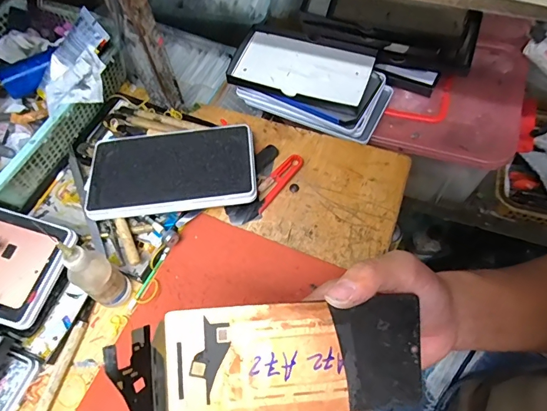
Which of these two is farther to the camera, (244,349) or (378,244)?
(378,244)

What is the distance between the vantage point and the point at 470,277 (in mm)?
315

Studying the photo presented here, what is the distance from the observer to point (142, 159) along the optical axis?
463 millimetres

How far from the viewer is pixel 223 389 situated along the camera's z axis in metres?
0.24

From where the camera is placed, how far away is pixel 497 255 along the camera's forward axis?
875 millimetres

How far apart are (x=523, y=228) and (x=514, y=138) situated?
0.15 metres

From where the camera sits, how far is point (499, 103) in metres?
0.53

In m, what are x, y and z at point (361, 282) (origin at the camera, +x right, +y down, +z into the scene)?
(0.053, 0.046, 0.245)

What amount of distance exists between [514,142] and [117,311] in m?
0.51

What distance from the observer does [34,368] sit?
38.1 centimetres

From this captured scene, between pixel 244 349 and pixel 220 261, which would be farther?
pixel 220 261

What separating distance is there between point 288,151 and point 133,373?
0.32m

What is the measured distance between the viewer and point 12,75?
1.512 feet

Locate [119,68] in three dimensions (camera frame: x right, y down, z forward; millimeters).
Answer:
(-195, -173, 516)

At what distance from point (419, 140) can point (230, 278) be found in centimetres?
29.5

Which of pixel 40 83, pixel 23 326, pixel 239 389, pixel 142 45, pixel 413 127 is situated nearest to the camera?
pixel 239 389

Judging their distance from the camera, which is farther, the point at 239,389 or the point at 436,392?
the point at 436,392

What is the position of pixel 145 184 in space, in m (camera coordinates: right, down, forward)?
(-0.140, -0.023, 0.446)

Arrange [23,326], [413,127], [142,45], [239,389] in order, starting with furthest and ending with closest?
1. [413,127]
2. [142,45]
3. [23,326]
4. [239,389]

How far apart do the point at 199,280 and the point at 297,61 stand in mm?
313

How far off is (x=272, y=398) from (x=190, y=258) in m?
0.21

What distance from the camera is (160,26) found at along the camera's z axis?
72.2cm

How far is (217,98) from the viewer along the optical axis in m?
0.64
